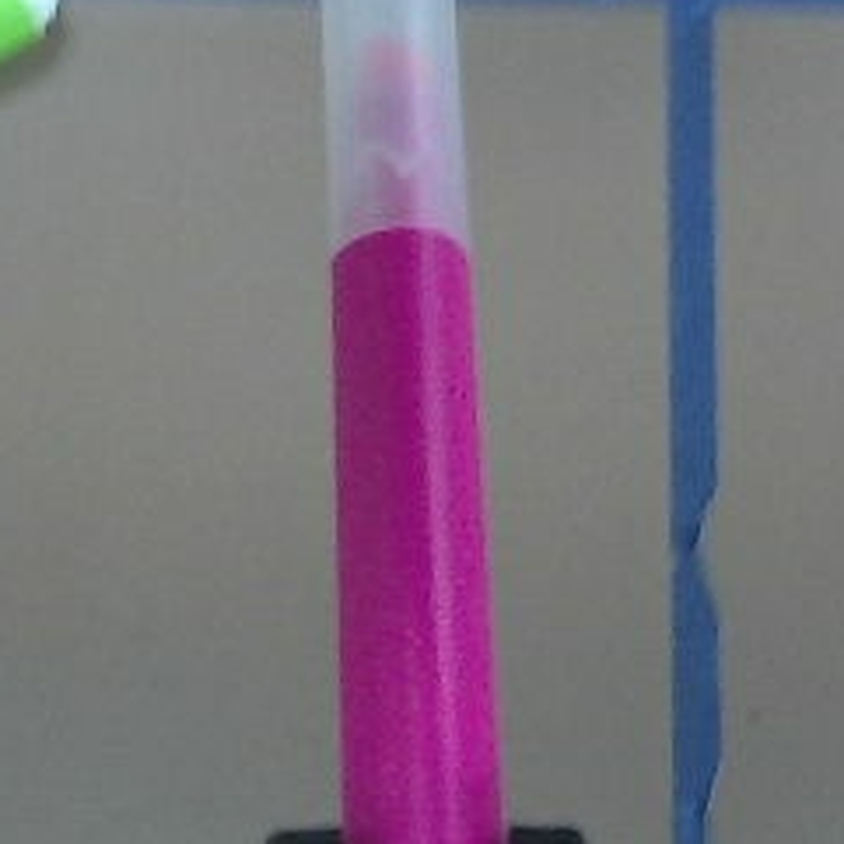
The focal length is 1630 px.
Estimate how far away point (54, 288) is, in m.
0.325
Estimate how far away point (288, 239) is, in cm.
32.8
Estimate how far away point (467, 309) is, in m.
0.172
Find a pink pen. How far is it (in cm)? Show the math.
Position in the image: (425, 838)
Opposite edges: (341, 570), (485, 563)
Span in pixels = sqrt((485 - 341)**2 + (570 - 563)**2) = 144 px
Physical span ~ 1.4 cm
Depth = focal length * physical span / span in pixels = 1630 * 1.4 / 144 = 15.8 cm
